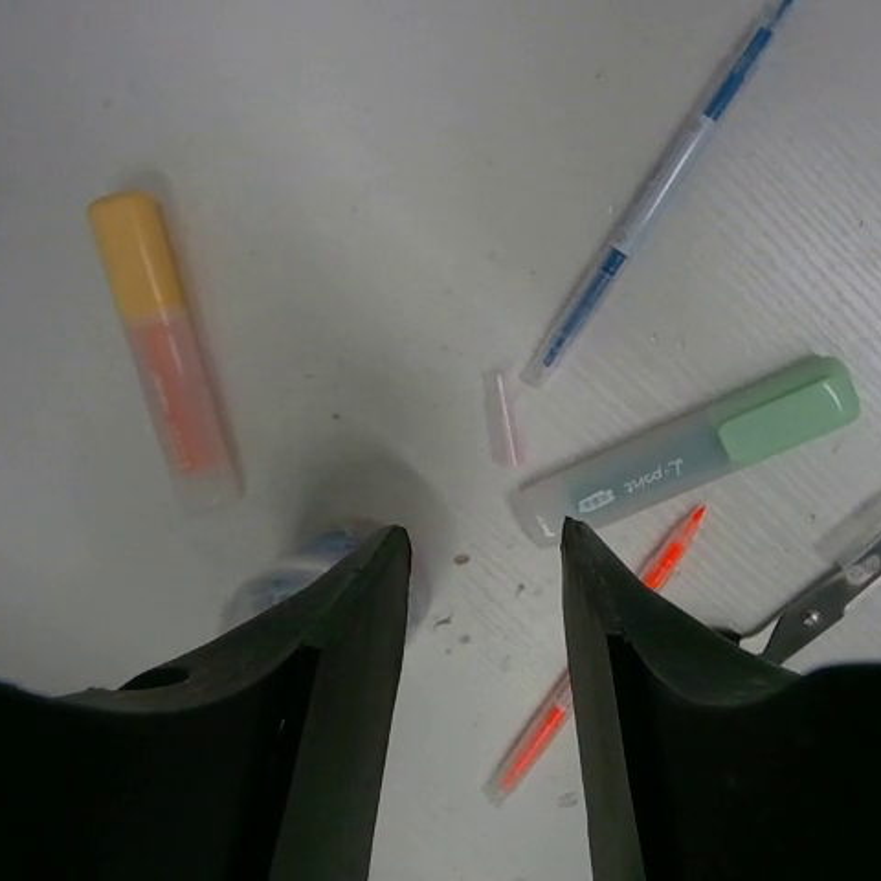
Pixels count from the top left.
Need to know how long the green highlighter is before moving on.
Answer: 12.0 cm
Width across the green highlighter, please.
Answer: 2.3 cm
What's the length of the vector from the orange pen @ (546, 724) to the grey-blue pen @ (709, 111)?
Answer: 22.3 cm
